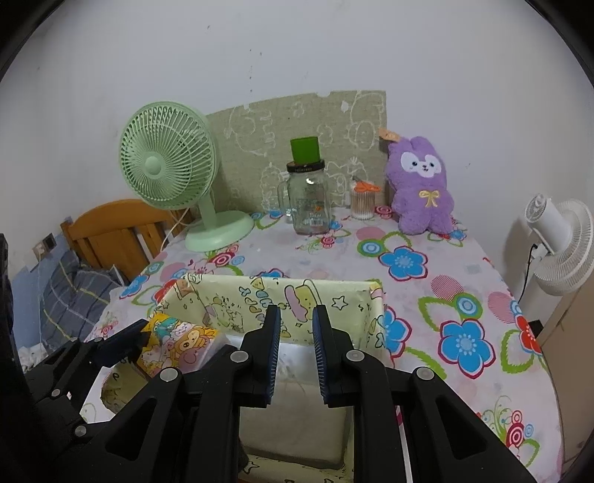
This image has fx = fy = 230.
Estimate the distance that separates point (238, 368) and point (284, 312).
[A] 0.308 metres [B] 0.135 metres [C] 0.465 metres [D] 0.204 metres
B
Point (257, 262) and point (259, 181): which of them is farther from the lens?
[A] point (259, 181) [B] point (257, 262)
A
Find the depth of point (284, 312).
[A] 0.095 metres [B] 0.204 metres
B
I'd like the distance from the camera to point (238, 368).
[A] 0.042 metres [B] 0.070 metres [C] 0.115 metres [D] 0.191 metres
B
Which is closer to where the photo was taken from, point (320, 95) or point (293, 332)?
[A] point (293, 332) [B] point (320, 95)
A
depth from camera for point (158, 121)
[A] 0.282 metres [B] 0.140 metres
A
